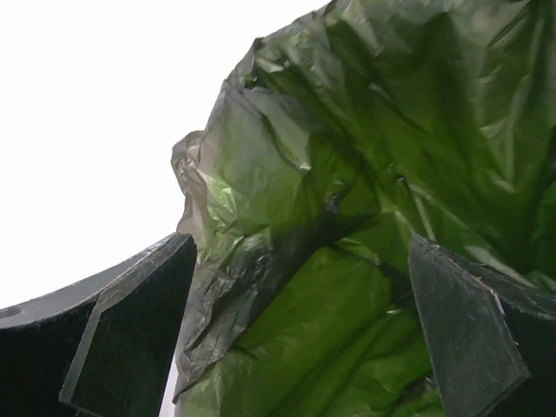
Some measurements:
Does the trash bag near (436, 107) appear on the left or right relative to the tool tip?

right

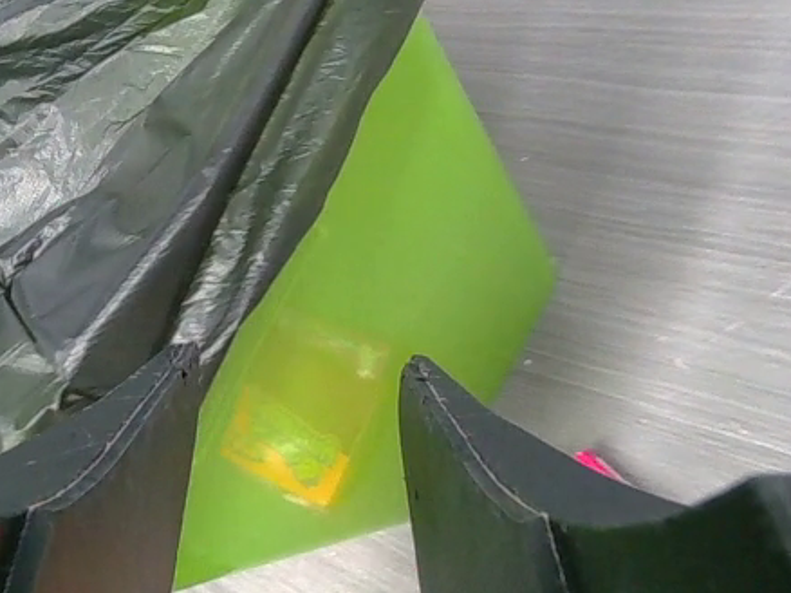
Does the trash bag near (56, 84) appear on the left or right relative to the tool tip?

left

